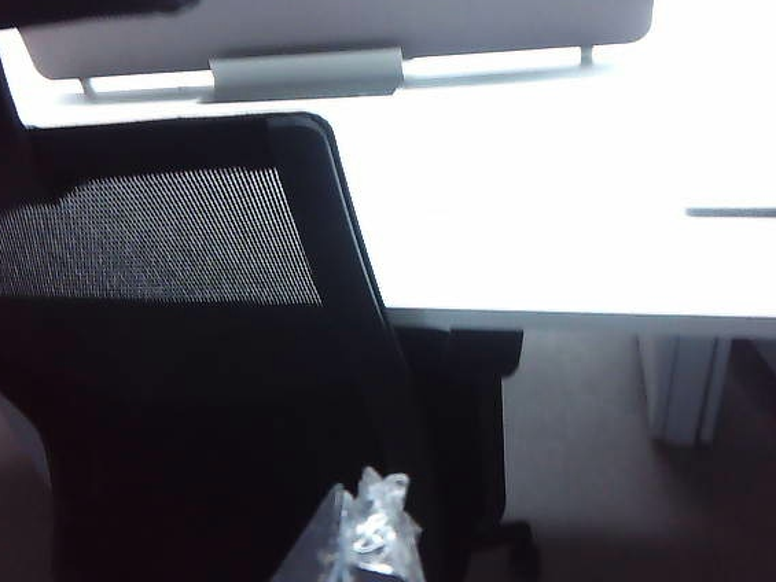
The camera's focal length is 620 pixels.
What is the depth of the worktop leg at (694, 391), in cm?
126.5
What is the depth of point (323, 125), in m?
0.367
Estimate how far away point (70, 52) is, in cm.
131.7
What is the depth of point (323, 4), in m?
1.131
